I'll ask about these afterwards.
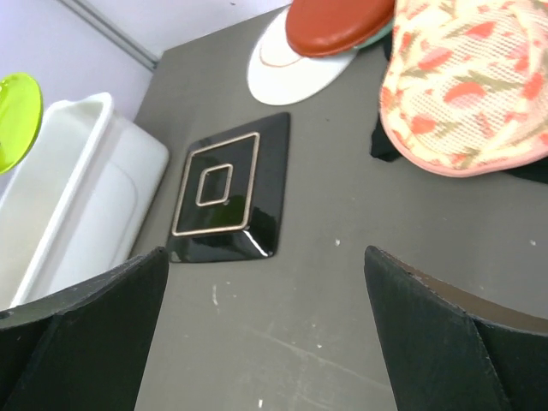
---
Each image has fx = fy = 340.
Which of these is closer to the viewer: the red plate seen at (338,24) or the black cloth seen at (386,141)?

black cloth

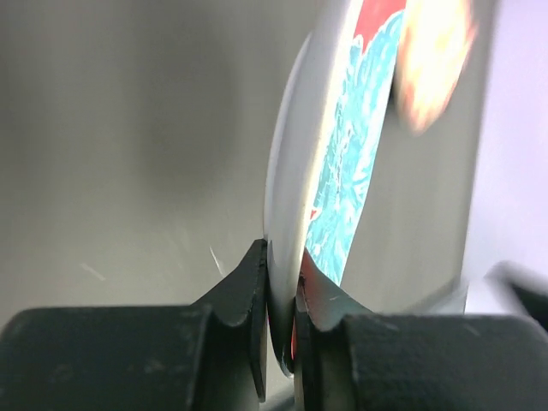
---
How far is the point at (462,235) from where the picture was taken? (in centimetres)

76.3

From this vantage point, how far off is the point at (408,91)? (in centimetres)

43.2

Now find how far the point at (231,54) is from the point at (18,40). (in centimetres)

15.9

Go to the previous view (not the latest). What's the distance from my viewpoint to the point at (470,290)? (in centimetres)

27.5

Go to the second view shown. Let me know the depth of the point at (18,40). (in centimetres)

20.8

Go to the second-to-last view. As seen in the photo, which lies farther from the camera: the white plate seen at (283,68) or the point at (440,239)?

white plate seen at (283,68)

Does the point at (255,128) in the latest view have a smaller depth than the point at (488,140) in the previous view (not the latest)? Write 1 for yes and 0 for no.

0

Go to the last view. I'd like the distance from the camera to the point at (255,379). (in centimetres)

8.1

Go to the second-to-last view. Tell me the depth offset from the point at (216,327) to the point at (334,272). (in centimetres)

-6.7

